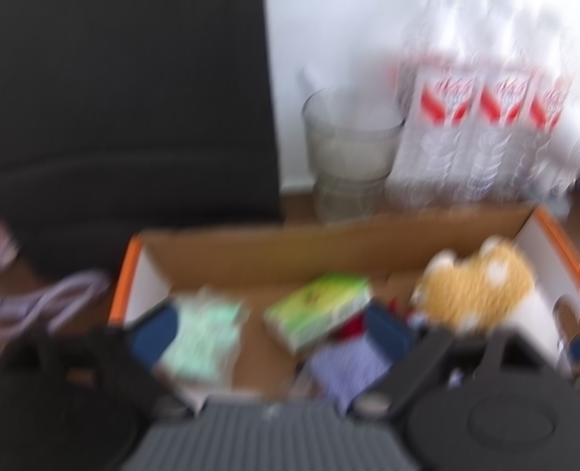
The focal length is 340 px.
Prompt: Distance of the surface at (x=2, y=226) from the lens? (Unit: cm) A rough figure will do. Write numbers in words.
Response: Twenty-seven centimetres

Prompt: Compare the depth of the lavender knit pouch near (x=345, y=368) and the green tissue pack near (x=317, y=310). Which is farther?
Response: The green tissue pack

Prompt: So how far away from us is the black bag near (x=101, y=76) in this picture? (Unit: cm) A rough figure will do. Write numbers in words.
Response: Sixteen centimetres

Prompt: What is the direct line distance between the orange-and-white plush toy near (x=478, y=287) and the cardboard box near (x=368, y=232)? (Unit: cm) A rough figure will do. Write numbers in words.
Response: Nine centimetres

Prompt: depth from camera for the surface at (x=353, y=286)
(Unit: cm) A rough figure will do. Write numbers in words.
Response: Twenty-four centimetres

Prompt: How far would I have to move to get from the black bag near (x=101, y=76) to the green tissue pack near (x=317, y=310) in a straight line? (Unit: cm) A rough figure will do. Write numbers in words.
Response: Twenty centimetres

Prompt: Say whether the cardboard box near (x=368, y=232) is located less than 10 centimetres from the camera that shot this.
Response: No

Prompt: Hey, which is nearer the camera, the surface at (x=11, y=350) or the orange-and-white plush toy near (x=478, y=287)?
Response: The surface at (x=11, y=350)

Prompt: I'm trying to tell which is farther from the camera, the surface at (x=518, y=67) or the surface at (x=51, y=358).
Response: The surface at (x=518, y=67)

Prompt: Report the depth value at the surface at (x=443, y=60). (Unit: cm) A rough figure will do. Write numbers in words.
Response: Twenty-three centimetres

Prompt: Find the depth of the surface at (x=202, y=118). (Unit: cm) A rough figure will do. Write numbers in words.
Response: Eighteen centimetres

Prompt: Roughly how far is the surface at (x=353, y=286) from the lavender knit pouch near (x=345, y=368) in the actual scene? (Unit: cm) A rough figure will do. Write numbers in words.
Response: Eight centimetres

